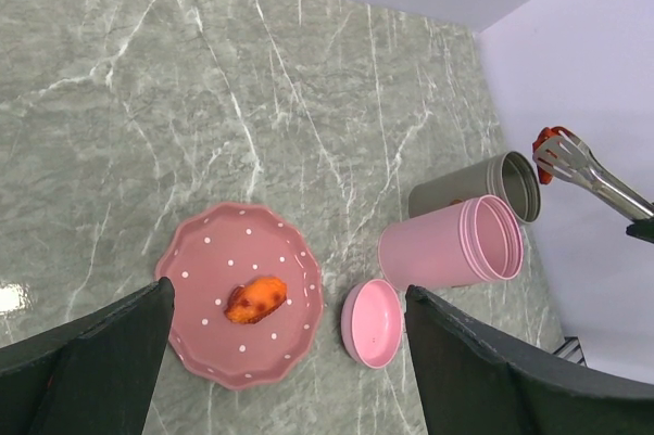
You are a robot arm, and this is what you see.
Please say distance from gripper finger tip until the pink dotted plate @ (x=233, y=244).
Approximately 325 millimeters

